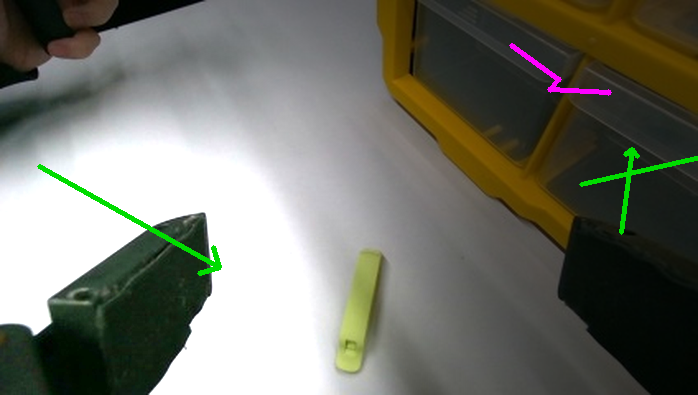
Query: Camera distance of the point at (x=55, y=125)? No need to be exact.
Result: 311 millimeters
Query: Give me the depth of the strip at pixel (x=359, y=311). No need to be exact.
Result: 189 millimeters
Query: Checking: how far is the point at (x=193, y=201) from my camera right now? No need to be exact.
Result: 252 millimeters
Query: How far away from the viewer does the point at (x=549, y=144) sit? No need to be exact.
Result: 188 millimeters
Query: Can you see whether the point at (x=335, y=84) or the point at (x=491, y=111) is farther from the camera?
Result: the point at (x=335, y=84)
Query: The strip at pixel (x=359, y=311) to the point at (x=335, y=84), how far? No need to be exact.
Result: 203 millimeters
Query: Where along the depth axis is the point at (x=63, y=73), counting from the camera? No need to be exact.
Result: 355 millimeters
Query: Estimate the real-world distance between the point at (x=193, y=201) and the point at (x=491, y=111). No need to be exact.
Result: 207 millimeters
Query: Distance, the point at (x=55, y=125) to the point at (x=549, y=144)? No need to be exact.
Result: 385 millimeters
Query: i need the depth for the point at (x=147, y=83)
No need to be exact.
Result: 335 millimeters
